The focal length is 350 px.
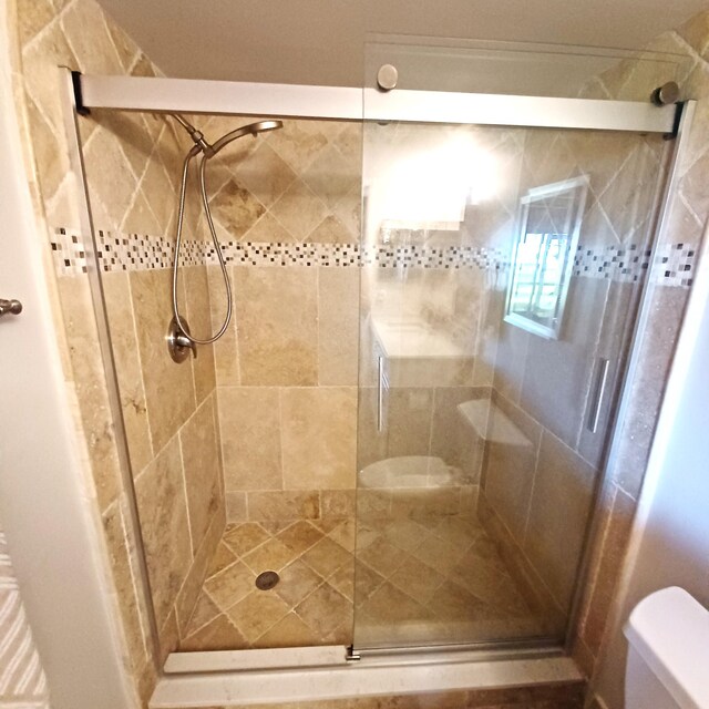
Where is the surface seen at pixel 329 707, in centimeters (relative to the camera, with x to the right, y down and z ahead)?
(-8, 108, 106)

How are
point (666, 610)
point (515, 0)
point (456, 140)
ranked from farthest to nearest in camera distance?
point (456, 140) → point (515, 0) → point (666, 610)

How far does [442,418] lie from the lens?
1.75m

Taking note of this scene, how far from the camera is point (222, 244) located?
5.08ft

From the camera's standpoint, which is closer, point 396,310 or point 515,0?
point 515,0

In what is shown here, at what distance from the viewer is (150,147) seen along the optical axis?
1.09 meters

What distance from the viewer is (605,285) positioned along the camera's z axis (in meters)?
1.15

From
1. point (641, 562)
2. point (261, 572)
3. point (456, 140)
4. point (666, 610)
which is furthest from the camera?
point (261, 572)

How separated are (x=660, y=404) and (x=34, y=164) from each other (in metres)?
1.55

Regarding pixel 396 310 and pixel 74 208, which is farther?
pixel 396 310

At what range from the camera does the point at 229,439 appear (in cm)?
176

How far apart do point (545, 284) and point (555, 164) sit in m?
0.43

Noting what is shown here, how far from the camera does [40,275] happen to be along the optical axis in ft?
2.31

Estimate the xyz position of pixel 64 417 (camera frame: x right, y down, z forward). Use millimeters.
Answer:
(-643, 139, 775)

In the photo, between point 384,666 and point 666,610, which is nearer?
point 666,610

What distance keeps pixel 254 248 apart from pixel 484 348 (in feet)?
3.84

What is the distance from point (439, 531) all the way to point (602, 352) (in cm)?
110

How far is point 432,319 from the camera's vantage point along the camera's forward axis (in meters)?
1.65

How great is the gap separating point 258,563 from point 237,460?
0.49m

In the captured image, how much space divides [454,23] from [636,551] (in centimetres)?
155

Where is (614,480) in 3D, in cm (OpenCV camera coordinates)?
(80, 39, 107)

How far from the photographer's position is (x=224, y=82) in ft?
2.44

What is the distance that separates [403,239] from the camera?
5.06 ft
